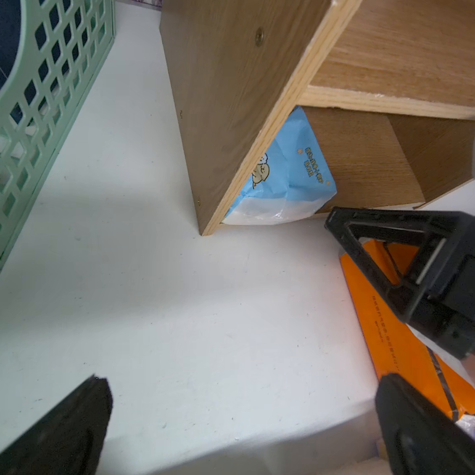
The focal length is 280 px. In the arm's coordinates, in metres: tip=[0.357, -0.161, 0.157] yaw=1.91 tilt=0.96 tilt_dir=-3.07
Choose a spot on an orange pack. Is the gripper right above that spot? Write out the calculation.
Orange pack: at (393, 341)
Where the gripper would land: (177, 378)
Error right in the picture ≈ 0.189 m
Error up in the picture ≈ 0.029 m
Picture right, in the arm's axes = (cos(yaw), sin(yaw)) = (cos(1.91), sin(1.91)) = (-0.333, 0.943)
Picture up, in the arm's axes = (-sin(yaw), cos(yaw)) = (-0.943, -0.333)
Move = error right × picture right + error up × picture up = 0.189 × (-0.333, 0.943) + 0.029 × (-0.943, -0.333) = (-0.090, 0.169) m
New position = tip + move = (0.357, -0.161) + (-0.090, 0.169) = (0.267, 0.008) m
Distance to move = √((-0.090)² + 0.169²) = 0.191 m
Lined up (within 0.02 m)? 0.191 ≥ 0.02, so no
